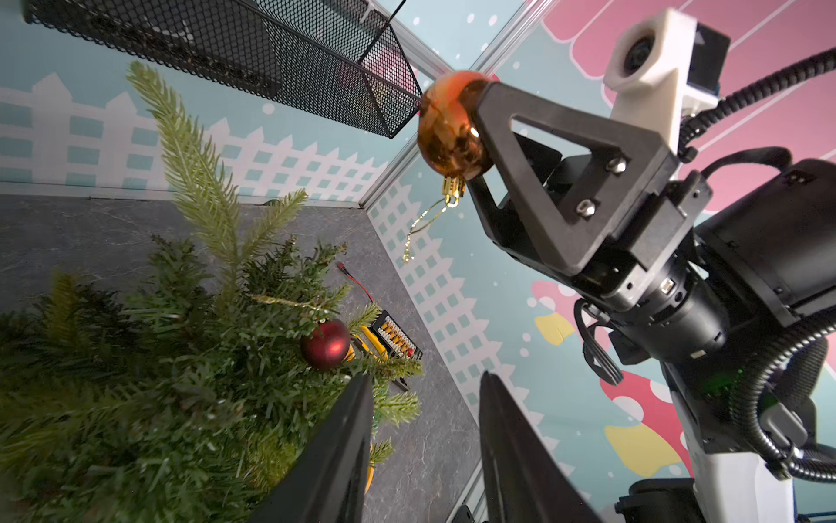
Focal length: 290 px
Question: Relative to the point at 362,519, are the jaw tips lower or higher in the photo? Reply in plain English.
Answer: In the photo, the jaw tips appear higher than the point at 362,519.

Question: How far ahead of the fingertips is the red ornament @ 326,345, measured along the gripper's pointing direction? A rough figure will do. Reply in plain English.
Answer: Roughly 6 centimetres.

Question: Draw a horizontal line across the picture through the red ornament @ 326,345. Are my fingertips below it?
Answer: Yes.

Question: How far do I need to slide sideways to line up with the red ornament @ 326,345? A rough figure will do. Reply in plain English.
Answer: It comes to 5 centimetres to the left.

